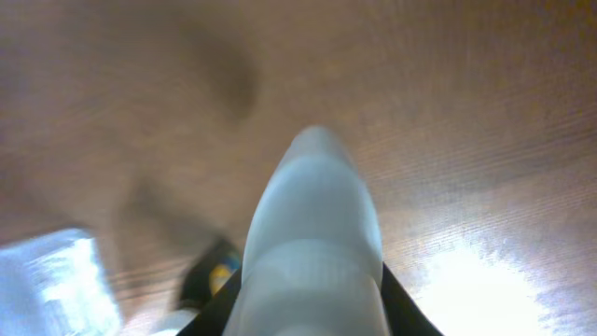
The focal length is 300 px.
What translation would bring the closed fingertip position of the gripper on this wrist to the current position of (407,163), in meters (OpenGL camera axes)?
(0.092, 0.037, -0.155)

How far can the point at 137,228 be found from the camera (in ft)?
0.924

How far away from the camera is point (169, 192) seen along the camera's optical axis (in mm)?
274

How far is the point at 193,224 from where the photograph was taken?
27.5 centimetres

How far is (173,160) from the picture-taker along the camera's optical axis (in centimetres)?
27.0

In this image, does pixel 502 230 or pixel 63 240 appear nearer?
pixel 502 230

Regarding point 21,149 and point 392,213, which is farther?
point 21,149

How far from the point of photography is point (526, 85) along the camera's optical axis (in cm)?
23.3

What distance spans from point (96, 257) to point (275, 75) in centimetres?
23.5

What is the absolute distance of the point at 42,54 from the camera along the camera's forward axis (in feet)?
0.887

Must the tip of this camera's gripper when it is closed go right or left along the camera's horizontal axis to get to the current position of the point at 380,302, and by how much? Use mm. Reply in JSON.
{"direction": "right", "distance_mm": 20}

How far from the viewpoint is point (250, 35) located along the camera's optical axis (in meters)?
0.250

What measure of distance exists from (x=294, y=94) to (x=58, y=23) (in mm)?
220

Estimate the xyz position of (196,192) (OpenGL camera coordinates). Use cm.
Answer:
(-8.9, -2.3, -27.1)

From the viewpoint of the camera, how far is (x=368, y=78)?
245 mm

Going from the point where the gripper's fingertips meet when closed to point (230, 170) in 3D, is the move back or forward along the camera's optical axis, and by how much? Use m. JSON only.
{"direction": "forward", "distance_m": 0.171}

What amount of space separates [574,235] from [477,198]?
0.082 metres

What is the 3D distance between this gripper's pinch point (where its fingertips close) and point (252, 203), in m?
0.177

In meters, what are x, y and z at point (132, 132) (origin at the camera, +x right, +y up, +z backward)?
(-0.146, 0.031, -0.271)

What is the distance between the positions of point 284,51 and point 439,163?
0.157m

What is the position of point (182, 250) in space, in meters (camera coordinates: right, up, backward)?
(-0.105, -0.078, -0.280)

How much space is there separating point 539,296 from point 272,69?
29.4 centimetres

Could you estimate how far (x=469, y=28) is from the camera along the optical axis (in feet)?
0.763

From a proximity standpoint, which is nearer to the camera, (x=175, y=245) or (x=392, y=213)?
(x=392, y=213)

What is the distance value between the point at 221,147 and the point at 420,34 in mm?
187
